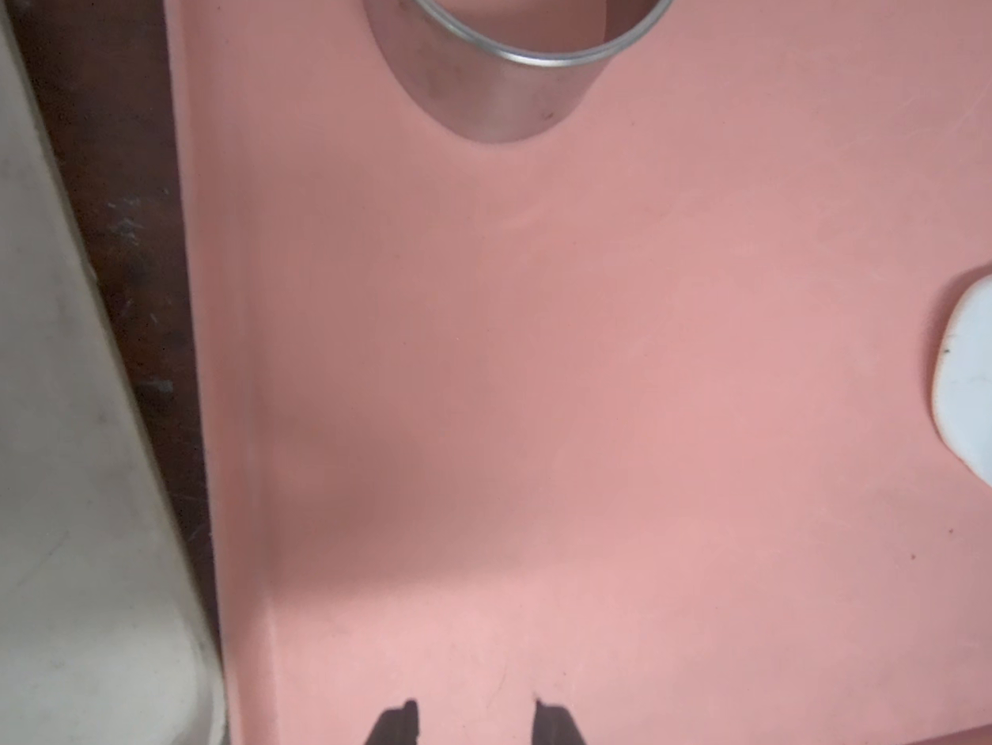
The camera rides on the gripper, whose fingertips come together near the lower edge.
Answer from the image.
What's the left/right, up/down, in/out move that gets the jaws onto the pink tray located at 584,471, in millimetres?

I'd say 31 mm to the right, 12 mm up and 67 mm forward.

